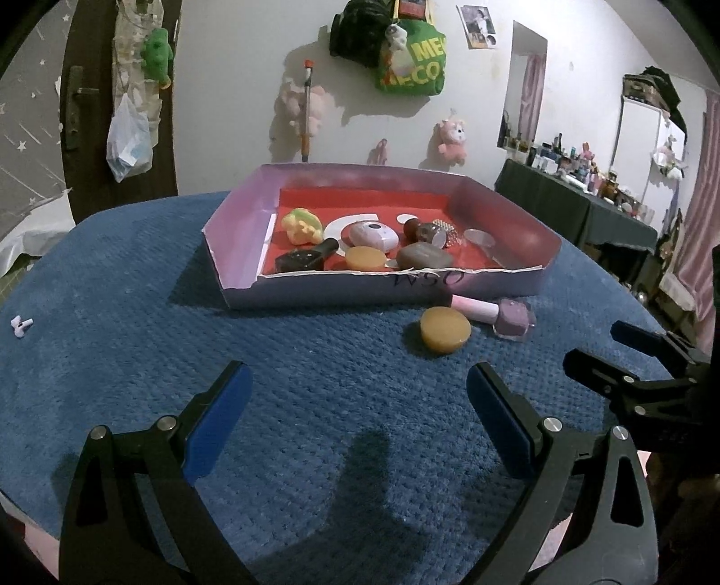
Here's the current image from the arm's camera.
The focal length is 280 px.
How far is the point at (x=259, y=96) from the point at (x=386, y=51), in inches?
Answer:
Around 23.9 inches
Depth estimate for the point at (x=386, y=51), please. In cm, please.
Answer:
Around 84.6 centimetres
